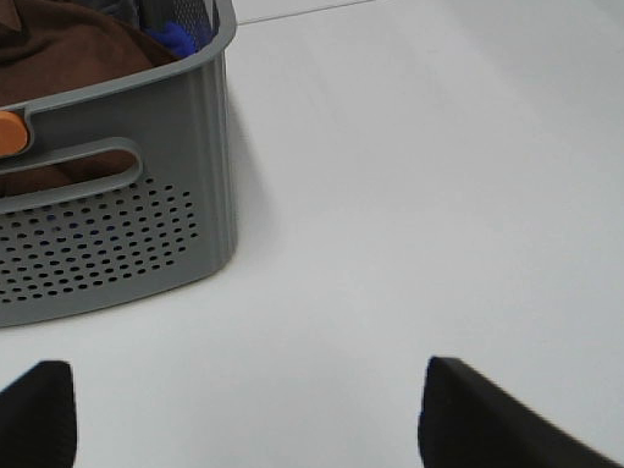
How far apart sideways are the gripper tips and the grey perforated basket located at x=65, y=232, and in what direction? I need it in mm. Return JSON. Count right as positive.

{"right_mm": -107}

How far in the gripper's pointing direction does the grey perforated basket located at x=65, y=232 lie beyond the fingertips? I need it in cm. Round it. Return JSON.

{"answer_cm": 25}

